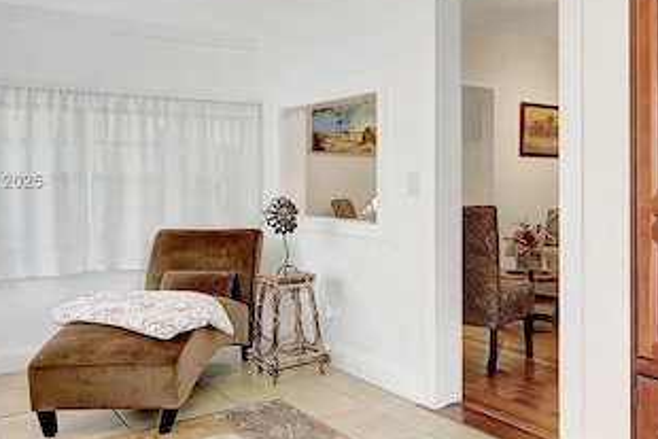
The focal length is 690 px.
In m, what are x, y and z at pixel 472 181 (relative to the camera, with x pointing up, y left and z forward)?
(0.37, -1.38, 6.43)

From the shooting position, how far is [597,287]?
2.69 m

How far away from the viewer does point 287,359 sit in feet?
15.4

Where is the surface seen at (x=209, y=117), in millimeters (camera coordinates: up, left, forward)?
(789, 885, 5455)

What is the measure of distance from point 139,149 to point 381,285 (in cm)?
216

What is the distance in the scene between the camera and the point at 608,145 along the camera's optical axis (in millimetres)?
2593

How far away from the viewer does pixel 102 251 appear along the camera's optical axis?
519 centimetres

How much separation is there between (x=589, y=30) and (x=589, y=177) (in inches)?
23.8

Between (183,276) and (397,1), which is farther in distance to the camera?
(183,276)

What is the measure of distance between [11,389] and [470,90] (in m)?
4.03

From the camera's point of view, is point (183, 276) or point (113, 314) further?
point (183, 276)

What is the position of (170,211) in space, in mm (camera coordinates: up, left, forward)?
(75, 1134, 5380)

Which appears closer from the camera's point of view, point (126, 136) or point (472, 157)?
point (126, 136)

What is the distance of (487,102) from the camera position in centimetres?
598

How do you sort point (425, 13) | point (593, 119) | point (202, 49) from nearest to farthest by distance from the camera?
point (593, 119) → point (425, 13) → point (202, 49)

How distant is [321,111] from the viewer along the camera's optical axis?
636 cm

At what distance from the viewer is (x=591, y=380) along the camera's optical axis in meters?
2.75

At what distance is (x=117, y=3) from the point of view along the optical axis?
15.4 ft

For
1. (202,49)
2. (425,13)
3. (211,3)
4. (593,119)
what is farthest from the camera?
(202,49)

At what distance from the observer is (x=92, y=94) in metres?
5.07

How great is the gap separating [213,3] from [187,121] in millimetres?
1062

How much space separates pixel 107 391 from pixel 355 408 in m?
1.24

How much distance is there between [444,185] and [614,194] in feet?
4.02
